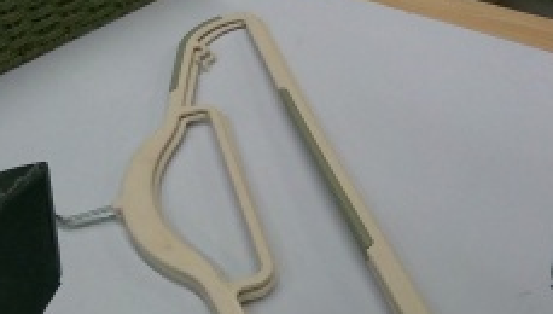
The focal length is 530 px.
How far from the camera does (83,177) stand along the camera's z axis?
1.069 ft

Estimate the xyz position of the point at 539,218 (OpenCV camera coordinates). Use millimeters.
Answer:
(138, 32, 281)

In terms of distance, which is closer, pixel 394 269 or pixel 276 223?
pixel 394 269

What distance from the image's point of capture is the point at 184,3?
0.510 m

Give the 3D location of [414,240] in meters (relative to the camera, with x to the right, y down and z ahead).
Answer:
(0.071, 0.043, 0.276)

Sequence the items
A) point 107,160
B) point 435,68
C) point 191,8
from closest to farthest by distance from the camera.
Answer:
1. point 107,160
2. point 435,68
3. point 191,8

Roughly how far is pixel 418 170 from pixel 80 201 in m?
0.202

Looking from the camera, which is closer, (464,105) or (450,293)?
(450,293)

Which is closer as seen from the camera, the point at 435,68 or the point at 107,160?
the point at 107,160

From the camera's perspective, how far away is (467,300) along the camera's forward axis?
0.812 ft

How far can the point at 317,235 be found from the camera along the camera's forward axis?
0.281 meters

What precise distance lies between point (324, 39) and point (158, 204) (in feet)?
0.703

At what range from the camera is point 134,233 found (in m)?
0.282

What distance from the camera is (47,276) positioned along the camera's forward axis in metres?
0.087

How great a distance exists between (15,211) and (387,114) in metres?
0.303

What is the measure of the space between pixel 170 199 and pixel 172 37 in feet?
0.657

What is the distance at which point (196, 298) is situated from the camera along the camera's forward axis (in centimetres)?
25.6

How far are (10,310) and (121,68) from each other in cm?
36.9

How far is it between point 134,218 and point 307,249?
98 millimetres

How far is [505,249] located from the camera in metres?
0.267

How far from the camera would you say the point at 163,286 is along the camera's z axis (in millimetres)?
262

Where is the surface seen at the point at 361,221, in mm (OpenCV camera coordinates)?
(44, 34, 279)

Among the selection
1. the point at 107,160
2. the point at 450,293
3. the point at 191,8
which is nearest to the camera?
the point at 450,293
